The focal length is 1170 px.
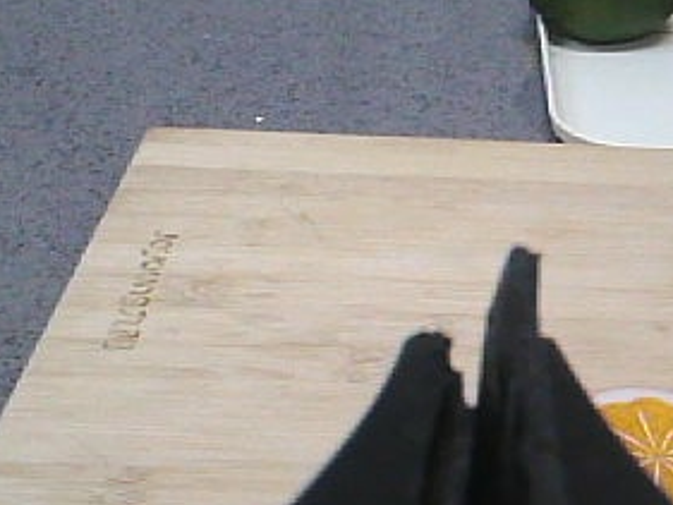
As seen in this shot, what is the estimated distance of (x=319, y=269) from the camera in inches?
16.97

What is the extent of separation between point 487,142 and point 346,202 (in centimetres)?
7.9

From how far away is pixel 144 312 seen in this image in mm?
411

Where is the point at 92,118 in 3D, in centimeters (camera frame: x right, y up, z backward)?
(-11.3, 6.3, -56.8)

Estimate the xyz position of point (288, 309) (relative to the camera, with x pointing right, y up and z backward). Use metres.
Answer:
(-0.016, -0.019, -0.411)

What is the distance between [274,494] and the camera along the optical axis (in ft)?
1.113

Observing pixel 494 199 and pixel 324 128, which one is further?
pixel 324 128

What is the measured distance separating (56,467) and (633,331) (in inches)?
7.35

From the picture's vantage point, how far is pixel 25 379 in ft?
1.260

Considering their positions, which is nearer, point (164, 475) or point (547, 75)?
point (164, 475)

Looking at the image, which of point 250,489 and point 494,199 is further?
point 494,199

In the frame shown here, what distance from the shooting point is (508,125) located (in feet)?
1.832

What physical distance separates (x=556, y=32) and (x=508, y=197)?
0.685ft

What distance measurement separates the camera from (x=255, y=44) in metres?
0.641

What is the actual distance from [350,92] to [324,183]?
0.406 ft

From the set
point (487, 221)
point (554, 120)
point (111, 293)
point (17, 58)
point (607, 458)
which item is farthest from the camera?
point (17, 58)

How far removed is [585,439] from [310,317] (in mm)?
312

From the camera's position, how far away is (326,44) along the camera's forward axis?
2.102ft

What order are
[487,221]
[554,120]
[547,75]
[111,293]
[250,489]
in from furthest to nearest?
[547,75] > [554,120] > [487,221] > [111,293] > [250,489]

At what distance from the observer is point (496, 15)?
2.227 ft

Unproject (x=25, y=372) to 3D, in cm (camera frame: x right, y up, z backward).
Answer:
(-9.5, -3.6, -38.7)

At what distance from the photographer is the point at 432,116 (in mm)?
569

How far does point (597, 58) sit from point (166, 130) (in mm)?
242
